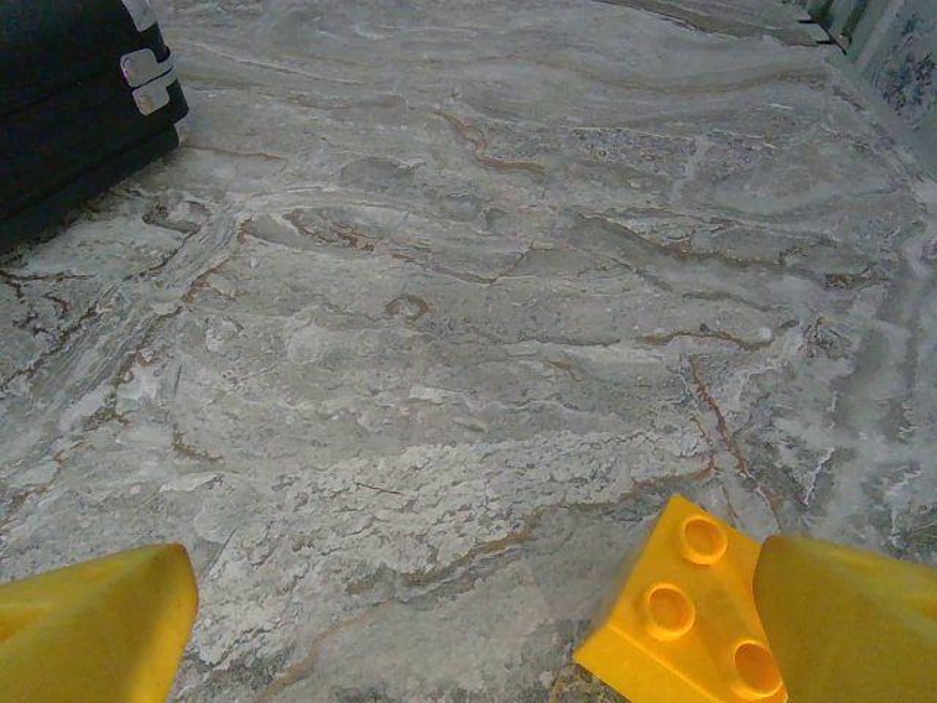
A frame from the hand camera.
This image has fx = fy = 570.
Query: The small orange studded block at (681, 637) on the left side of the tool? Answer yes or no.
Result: no
